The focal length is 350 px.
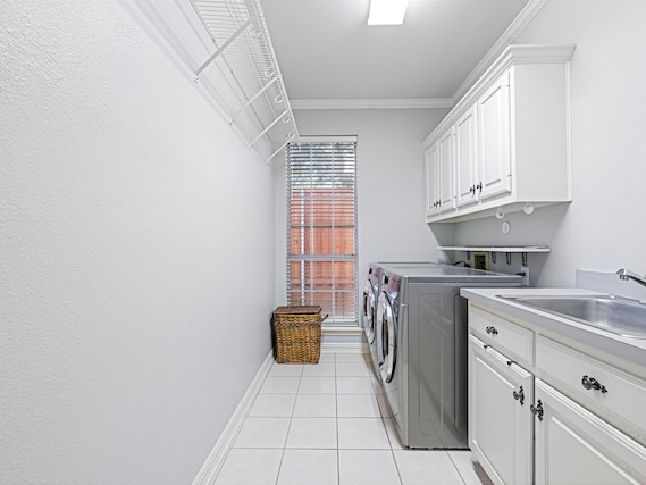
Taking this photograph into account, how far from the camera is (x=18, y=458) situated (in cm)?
65

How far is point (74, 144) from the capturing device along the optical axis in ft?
2.61

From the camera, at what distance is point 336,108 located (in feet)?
11.9

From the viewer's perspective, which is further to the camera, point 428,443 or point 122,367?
point 428,443

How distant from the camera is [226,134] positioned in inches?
77.7

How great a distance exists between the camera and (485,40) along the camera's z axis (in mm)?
2547

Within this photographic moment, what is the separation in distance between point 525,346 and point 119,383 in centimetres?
132

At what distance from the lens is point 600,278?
1601 mm

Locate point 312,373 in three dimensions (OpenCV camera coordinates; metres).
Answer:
(-0.09, 1.15, 3.08)

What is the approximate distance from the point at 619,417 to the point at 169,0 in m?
1.91

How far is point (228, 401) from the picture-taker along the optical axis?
201 cm

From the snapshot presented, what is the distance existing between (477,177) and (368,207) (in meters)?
1.47

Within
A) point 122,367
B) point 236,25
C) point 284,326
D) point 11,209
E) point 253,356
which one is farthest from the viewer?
point 284,326

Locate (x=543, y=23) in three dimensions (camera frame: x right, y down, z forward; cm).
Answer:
(130, -129, 205)

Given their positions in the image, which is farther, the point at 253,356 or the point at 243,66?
the point at 253,356

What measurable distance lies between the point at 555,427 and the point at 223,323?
152 cm

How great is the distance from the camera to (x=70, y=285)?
78 centimetres

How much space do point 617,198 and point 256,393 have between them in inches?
98.0

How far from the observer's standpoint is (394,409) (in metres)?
2.12

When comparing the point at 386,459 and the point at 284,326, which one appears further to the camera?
the point at 284,326

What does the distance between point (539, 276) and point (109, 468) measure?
2.24 m

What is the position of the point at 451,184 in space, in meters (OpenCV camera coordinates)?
(1.03, -0.46, 2.79)

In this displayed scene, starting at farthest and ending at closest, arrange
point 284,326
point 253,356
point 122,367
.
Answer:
point 284,326 > point 253,356 > point 122,367
